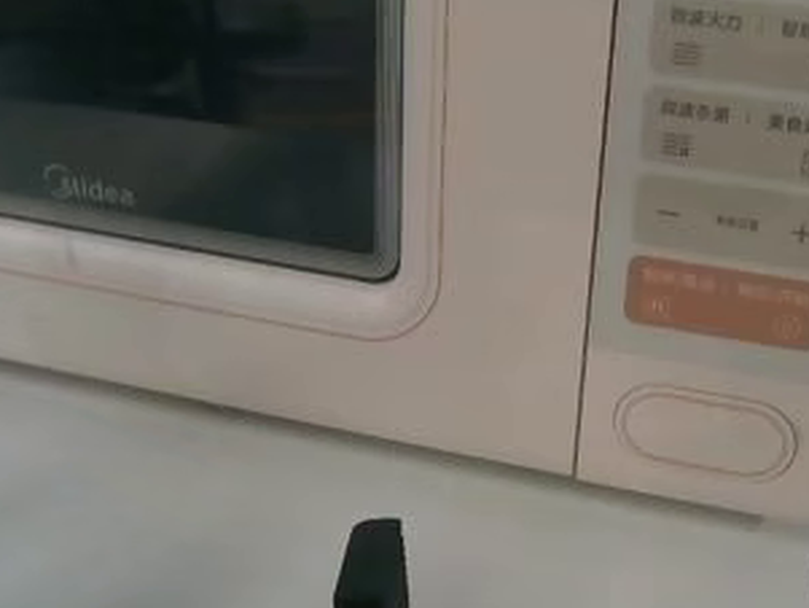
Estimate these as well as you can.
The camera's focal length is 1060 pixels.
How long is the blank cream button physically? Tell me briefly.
Roughly 5.9 cm at its longest.
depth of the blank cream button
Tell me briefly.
Roughly 33.9 cm from the viewpoint.
